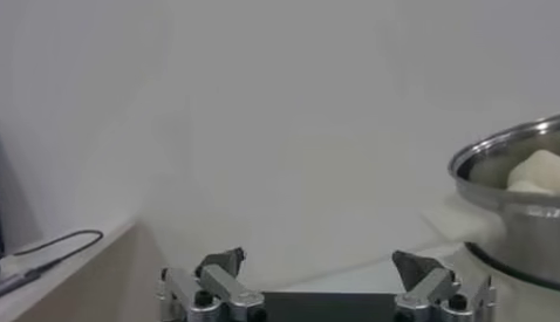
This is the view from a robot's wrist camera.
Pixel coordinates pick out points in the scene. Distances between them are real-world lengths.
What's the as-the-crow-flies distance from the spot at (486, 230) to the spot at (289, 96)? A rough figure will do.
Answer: 0.44 m
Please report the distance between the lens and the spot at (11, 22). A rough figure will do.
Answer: 0.70 m
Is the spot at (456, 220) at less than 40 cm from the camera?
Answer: Yes
